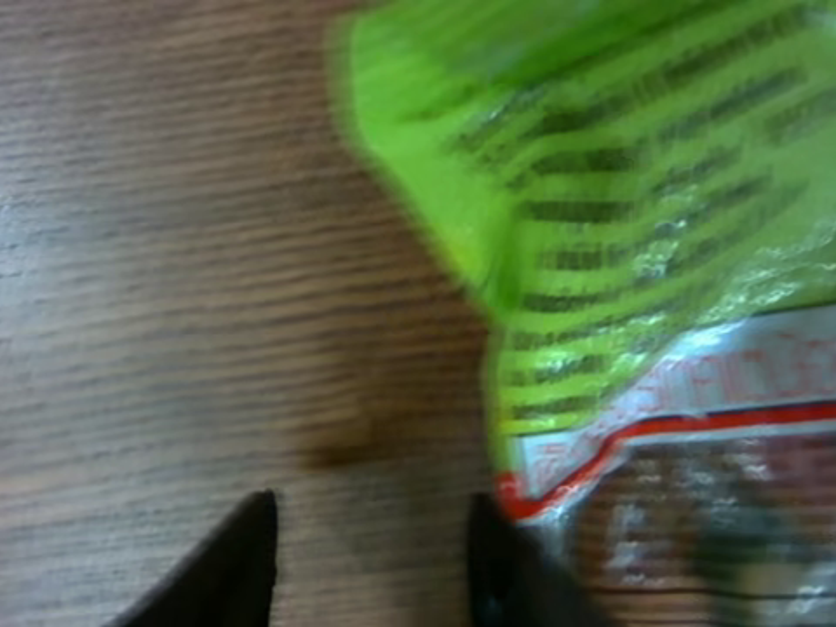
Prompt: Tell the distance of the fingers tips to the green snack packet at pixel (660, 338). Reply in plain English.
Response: The gap from the gripper tips to the green snack packet at pixel (660, 338) is around 5.4 centimetres.

